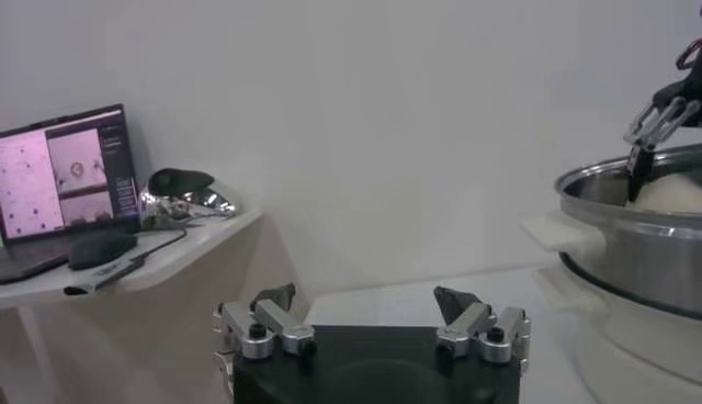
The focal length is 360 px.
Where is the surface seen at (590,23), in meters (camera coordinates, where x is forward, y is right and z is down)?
(0.599, 0.400, -0.302)

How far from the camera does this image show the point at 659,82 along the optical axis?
1.974ft

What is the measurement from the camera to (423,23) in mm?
638

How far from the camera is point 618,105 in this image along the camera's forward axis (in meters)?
0.618

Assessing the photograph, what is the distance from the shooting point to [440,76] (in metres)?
0.651

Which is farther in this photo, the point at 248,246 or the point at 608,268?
the point at 248,246

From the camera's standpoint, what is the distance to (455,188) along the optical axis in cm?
68.6

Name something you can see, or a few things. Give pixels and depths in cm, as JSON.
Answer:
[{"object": "laptop", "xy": [66, 177], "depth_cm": 76.4}, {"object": "steamer", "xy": [636, 231], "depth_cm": 26.2}]

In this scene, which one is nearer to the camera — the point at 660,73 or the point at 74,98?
the point at 660,73

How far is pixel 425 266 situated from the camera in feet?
2.374

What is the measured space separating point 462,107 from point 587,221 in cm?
39.7

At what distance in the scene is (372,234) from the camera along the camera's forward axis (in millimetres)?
727

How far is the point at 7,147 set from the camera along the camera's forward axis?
783 mm

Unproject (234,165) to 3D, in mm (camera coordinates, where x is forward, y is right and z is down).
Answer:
(739, -243, -79)

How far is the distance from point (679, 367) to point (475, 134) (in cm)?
46.8

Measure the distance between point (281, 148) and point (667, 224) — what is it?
1.991ft

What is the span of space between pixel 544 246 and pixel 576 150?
0.427m
